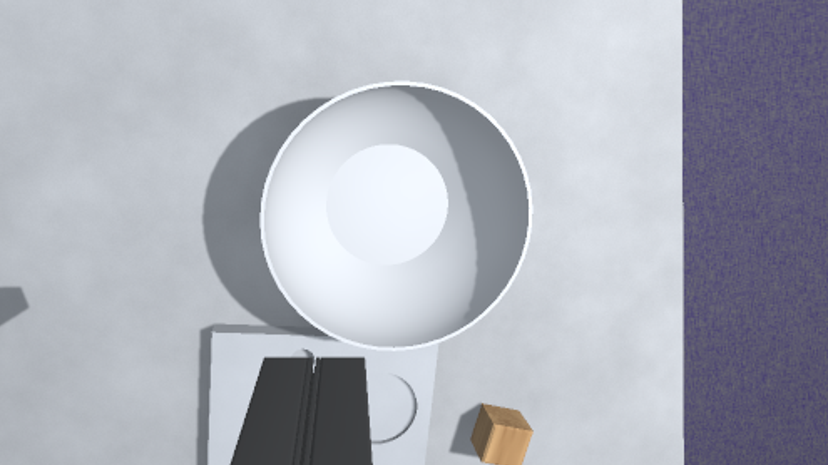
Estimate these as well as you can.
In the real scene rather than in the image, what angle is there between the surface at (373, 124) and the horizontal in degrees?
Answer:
44 deg.
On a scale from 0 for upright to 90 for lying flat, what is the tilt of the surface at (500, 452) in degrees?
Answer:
90 deg.
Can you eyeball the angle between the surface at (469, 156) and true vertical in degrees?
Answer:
43 deg.
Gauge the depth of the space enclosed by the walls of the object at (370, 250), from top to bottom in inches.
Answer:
1.8 inches.
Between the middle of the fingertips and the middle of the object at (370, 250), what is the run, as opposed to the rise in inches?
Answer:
1.7 inches.
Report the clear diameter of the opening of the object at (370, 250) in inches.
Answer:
5.2 inches.
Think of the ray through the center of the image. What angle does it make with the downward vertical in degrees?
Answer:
17 deg.
